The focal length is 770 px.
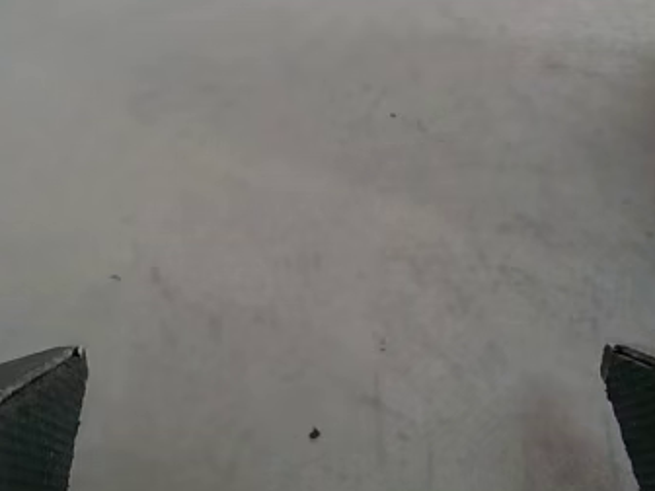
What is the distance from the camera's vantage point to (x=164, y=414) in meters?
0.103

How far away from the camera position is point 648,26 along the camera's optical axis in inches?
7.29

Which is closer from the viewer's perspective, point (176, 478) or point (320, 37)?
point (176, 478)

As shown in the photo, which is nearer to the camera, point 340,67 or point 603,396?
point 603,396

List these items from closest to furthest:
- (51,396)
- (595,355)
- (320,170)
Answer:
(51,396)
(595,355)
(320,170)

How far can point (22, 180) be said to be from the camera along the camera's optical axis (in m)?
0.138

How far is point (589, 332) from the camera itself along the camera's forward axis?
117 millimetres

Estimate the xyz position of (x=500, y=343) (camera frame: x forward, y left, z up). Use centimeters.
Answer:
(11.5, -2.5, -1.5)

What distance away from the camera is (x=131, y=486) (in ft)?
0.304

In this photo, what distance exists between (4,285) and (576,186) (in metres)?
0.100

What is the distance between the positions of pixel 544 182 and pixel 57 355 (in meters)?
0.091

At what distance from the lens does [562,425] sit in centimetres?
10.4

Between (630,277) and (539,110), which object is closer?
(630,277)

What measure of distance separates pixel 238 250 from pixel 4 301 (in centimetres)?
3.8

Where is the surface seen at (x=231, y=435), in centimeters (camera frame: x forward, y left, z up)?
(10.1, 1.3, -2.6)

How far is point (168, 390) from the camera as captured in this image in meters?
0.106

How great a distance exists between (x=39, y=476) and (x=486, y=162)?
9.8 cm

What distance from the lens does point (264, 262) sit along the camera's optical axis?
126mm

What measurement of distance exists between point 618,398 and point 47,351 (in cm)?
7.6

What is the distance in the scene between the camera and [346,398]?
10.7cm

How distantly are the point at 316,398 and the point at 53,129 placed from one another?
0.266 ft

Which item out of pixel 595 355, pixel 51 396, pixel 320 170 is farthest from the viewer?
pixel 320 170

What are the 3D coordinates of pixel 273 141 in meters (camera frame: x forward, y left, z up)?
(0.150, 0.011, 0.020)
